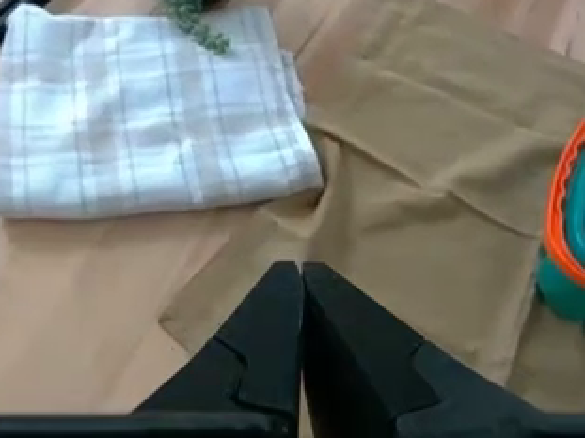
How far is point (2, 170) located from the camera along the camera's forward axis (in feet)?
1.411

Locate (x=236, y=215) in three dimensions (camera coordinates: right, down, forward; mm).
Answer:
(-44, -3, 472)

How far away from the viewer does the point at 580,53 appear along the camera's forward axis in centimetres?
62.9

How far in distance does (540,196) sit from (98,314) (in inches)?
14.63

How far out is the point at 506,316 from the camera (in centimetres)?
46.8

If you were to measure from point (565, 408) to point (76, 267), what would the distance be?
35.9cm

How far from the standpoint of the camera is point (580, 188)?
16.73 inches

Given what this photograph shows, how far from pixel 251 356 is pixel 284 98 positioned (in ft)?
1.503

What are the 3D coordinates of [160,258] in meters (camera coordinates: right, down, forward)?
(-0.098, 0.029, 0.447)

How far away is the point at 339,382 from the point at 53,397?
36.3 centimetres

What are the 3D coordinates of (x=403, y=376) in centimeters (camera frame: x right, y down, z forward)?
(1.2, 1.7, 6.7)

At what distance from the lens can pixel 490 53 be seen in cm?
60.8

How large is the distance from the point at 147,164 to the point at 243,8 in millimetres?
197

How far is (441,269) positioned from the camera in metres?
0.480

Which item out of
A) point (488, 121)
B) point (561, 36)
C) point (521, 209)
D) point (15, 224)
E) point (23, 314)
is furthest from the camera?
point (561, 36)

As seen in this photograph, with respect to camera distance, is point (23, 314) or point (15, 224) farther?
point (15, 224)

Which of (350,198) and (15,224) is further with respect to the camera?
(350,198)

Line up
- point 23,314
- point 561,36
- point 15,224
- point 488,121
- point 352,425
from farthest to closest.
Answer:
point 561,36 → point 488,121 → point 15,224 → point 23,314 → point 352,425

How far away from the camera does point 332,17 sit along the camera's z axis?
0.599m

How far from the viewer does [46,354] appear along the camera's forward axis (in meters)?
0.401

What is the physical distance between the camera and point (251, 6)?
560 mm

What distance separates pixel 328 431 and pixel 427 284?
398 millimetres

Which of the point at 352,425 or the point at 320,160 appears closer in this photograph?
the point at 352,425
